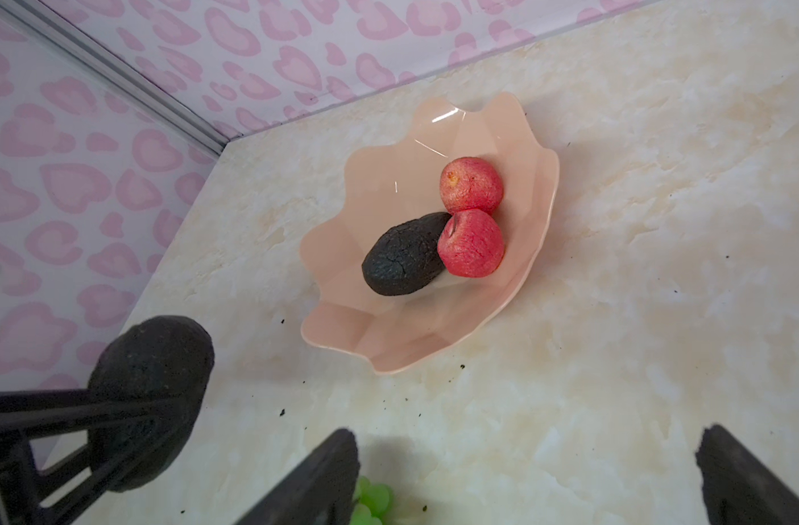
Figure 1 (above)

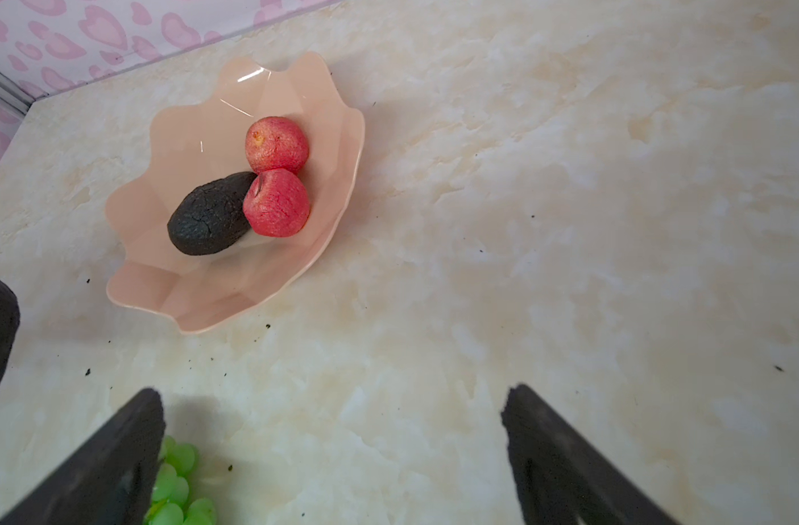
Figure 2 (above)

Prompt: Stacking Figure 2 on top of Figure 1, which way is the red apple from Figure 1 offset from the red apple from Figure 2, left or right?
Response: right

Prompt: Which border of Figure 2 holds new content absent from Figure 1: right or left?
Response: right

